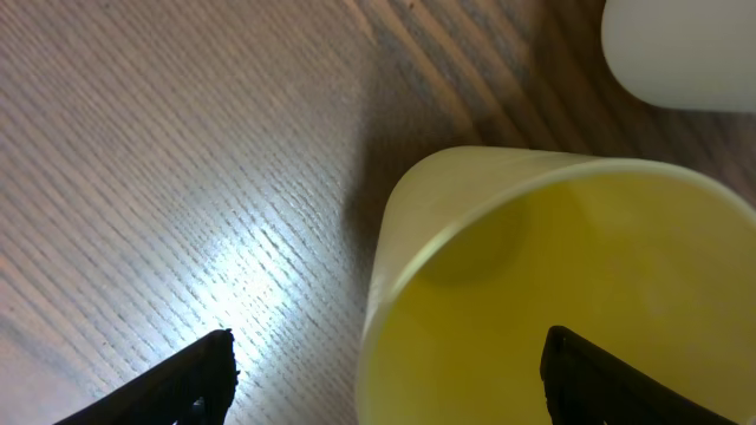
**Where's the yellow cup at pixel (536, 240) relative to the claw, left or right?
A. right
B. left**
A

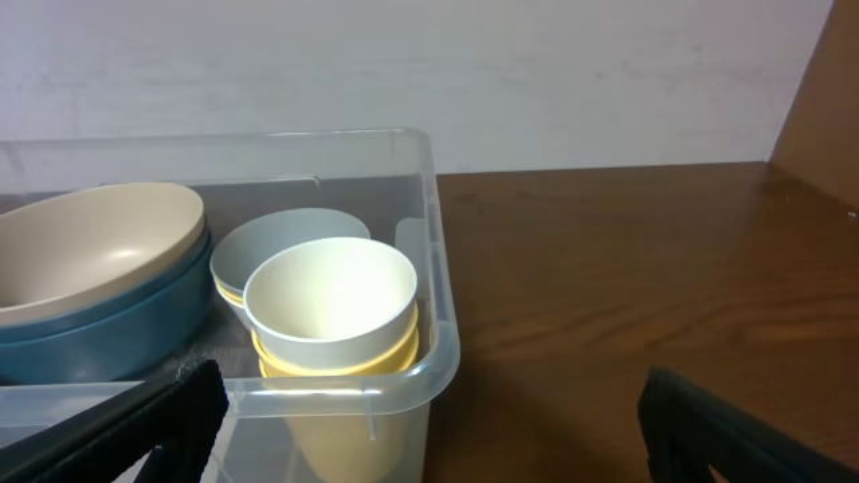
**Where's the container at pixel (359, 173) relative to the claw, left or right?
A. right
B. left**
B

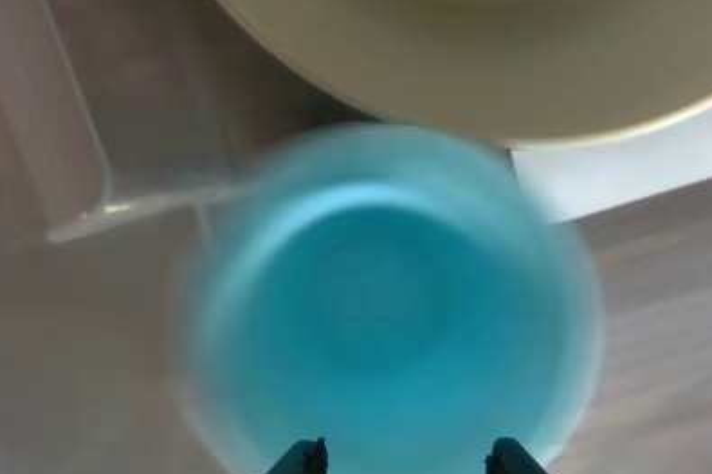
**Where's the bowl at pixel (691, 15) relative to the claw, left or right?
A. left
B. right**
B

